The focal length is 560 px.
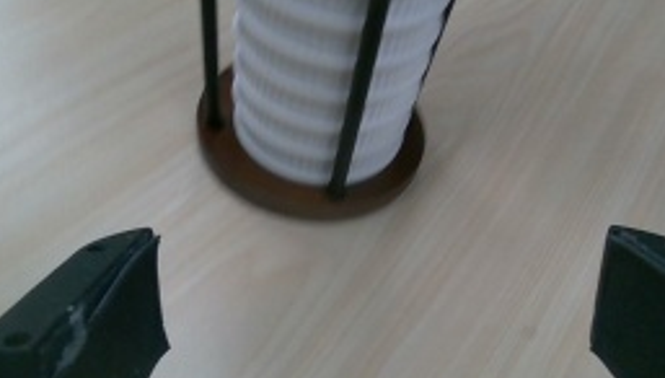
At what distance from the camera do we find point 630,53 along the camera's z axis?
0.381m

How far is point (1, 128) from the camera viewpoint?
0.246 meters

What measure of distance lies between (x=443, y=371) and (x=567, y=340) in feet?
0.187

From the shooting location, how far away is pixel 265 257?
8.92 inches

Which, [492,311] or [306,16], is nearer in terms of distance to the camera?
[306,16]

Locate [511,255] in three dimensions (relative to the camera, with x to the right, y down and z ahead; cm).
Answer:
(7.9, 2.9, 24.9)

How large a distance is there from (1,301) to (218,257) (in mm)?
79

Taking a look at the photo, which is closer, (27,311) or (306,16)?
(27,311)

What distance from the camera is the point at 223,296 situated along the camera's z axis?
21.2 centimetres

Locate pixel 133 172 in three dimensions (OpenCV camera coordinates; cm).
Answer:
(-8.7, -0.7, 24.3)

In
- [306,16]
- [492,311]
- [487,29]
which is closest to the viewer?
[306,16]

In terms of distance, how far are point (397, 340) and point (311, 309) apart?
0.114 ft

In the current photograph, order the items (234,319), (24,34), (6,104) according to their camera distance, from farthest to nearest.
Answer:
(24,34), (6,104), (234,319)

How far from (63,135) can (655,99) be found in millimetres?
336

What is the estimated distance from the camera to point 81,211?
0.742 ft

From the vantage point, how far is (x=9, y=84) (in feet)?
0.868

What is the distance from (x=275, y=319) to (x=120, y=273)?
0.135 metres

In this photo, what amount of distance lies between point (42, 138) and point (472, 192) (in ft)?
0.648

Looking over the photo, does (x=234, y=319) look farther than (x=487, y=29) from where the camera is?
No

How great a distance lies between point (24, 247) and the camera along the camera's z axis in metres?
0.211

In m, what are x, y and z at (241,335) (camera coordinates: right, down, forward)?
(-0.033, 0.054, 0.203)

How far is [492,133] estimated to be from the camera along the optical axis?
30.1 centimetres

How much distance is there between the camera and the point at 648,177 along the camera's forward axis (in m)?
0.301
